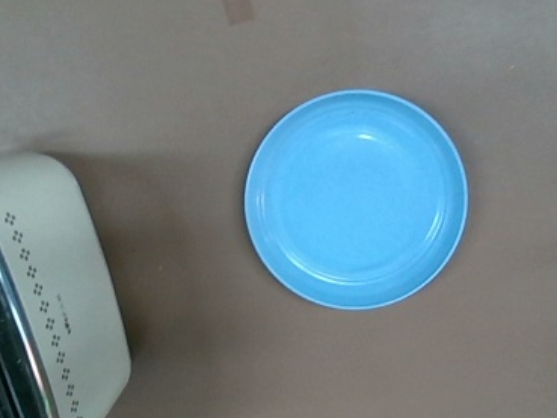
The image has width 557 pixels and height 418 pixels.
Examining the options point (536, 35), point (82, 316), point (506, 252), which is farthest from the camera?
point (506, 252)

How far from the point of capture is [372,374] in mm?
571

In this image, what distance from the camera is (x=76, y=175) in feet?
1.80

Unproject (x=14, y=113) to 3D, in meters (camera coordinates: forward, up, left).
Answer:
(0.541, 0.086, 0.239)

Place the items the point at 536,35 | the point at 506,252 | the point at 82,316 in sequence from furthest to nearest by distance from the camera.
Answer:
the point at 506,252, the point at 536,35, the point at 82,316

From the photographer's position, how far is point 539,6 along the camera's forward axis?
506 mm

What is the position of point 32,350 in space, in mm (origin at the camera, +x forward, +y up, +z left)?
(393, -95, 164)

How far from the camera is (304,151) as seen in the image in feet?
1.73

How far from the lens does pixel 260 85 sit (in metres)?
0.53

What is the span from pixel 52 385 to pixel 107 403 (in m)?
0.10

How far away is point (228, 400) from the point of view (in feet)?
1.91

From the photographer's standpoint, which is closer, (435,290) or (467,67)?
(467,67)

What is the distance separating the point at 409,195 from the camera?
52.8cm

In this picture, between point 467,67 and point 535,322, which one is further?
point 535,322

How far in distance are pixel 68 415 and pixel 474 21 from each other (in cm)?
45.9

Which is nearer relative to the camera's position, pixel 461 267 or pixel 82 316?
pixel 82 316

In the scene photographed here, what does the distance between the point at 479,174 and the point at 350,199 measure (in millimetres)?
121

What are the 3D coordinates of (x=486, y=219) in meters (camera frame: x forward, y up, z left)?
(0.540, -0.010, -0.195)

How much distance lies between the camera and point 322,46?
52.0cm

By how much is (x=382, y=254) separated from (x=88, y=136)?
290 mm

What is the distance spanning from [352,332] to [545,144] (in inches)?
9.92

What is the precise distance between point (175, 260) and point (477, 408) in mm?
335

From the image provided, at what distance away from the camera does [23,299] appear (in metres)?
0.39
